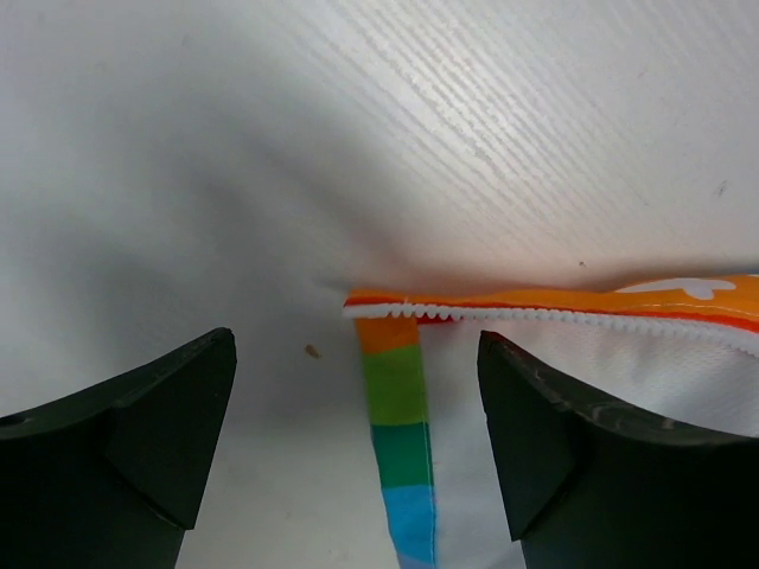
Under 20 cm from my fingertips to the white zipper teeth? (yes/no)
yes
